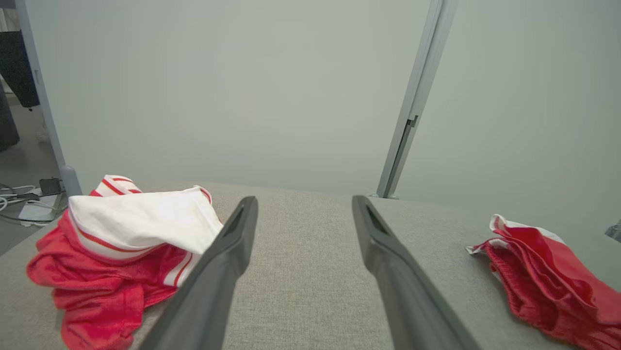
From the viewpoint of this photo, the point at (332, 145) is 690mm away.
From the viewpoint of this photo, the point at (554, 32) is 602mm away.
The depth of the point at (168, 223) is 196mm.
As far as I can tell, the point at (303, 216) is 360mm from the camera.
The camera sees the point at (434, 55) at a depth of 619mm.
From the lens, the point at (223, 283) is about 69mm away.
